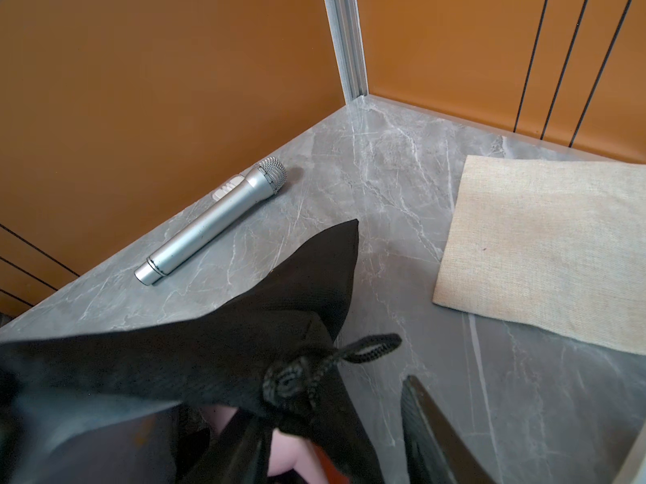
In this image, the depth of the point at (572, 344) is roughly 0.196 metres.
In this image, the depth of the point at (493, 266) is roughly 0.245 metres.
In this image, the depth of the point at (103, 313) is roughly 0.363 metres.
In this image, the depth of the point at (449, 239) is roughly 0.278 metres.
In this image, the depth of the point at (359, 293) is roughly 0.274 metres.
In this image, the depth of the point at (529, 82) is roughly 0.339 metres.
